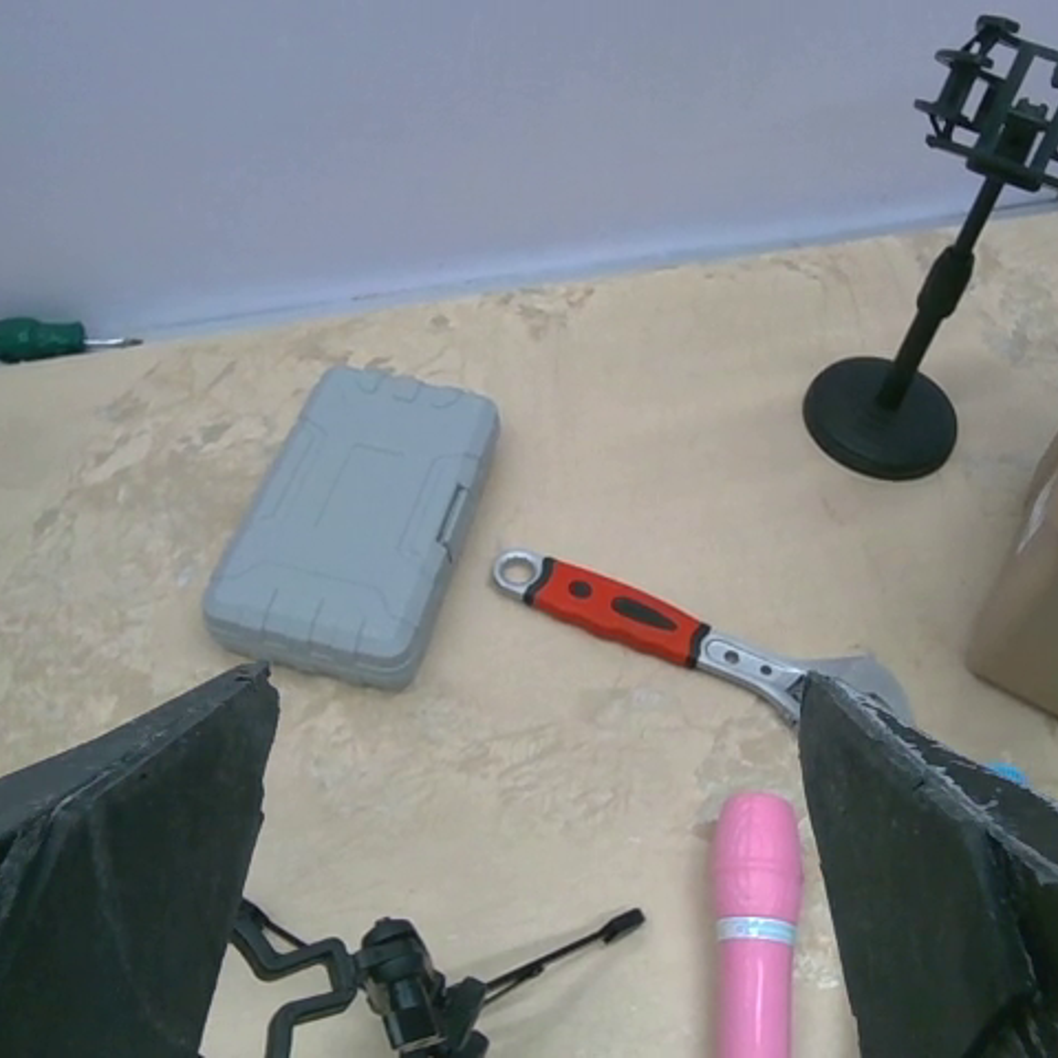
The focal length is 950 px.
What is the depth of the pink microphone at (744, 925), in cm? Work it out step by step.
Real size ≈ 3.6 cm
Opposite edges: (717, 925), (794, 925)
Size in pixels = 794 - 717 = 77 px
Depth = focal length · real size / size in pixels = 950 · 3.6 / 77 = 44.4 cm
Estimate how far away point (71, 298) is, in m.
0.658
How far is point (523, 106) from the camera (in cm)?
65.1
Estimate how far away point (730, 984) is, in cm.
42.7
